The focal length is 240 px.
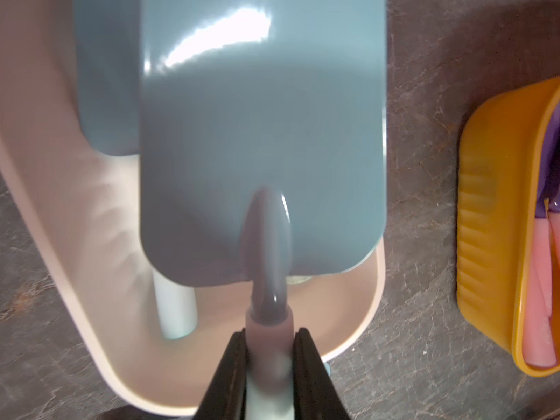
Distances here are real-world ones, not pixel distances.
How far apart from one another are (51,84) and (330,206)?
0.504 ft

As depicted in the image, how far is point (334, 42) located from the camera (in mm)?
73

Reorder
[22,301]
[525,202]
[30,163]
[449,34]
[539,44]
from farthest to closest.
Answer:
[539,44]
[449,34]
[525,202]
[22,301]
[30,163]

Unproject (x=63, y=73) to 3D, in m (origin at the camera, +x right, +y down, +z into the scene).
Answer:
(-0.122, -0.072, 0.127)

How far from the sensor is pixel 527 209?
0.176 m

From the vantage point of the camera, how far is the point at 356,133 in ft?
0.253

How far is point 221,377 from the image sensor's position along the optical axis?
6.9 centimetres

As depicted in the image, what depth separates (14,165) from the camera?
8.9 cm

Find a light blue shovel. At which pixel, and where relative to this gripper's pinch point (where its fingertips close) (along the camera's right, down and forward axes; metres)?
(260, 145), offset (-0.002, -0.069, -0.020)

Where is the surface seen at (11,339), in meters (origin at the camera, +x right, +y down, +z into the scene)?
(-0.188, 0.085, 0.157)

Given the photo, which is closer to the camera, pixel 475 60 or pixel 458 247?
pixel 475 60

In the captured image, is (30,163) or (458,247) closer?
(30,163)

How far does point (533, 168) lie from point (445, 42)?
116mm

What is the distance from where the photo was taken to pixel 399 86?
0.655 feet

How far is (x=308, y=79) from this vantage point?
0.074 m

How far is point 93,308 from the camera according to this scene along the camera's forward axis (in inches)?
4.49

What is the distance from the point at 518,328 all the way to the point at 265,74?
0.269 m

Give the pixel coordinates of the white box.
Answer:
(45, 189)

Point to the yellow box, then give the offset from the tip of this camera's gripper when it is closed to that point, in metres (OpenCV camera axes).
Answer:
[482,218], offset (0.179, -0.043, 0.116)

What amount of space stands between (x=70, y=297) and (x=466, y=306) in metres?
0.326
